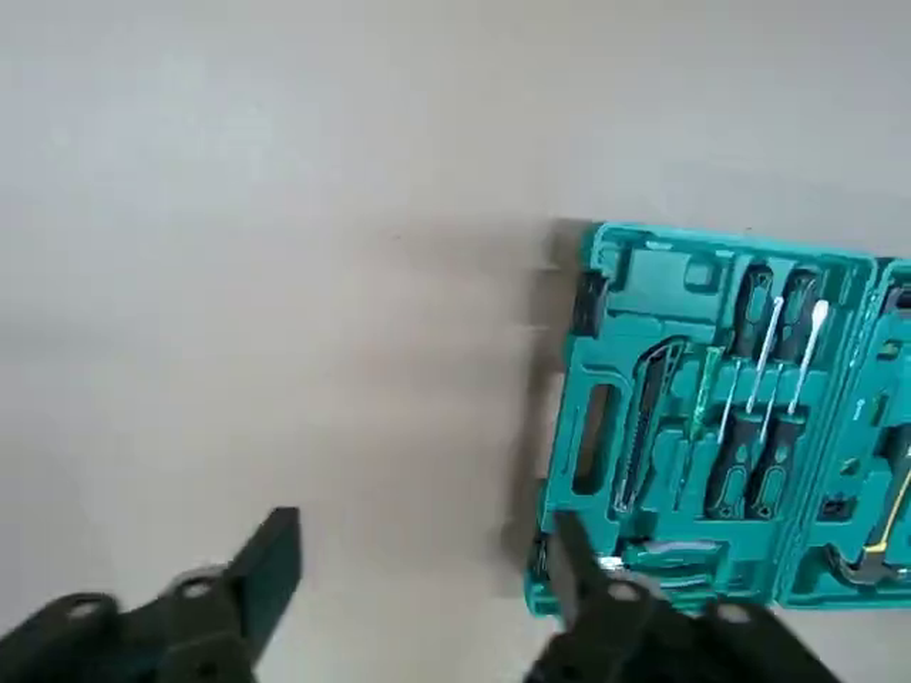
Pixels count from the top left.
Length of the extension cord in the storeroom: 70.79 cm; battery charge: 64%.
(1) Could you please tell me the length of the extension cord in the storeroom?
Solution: 70.79 cm
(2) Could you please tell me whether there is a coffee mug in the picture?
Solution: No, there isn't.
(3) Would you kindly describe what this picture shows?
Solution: An open teal toolbox holding various hand tools lies on a pale surface, with dark gripper fingers visible at the bottom edge.
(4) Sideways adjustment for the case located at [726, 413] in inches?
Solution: Looks like 9.4 inches to the right.
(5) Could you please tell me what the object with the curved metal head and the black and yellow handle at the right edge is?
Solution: It appears to be a claw hammer.
